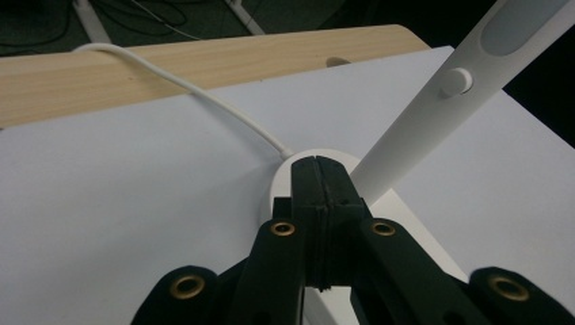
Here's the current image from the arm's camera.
1. What depth would a depth sensor at the camera report for the round button at (456, 81)?
Approx. 4.1 inches
2. What's the distance from my viewpoint to the surface at (220, 117)?
Approx. 9.8 inches
3. distance from camera to the surface at (360, 29)?
Approx. 19.0 inches
4. Checking: how far is the surface at (240, 194) from my camera right now?
Approx. 8.3 inches
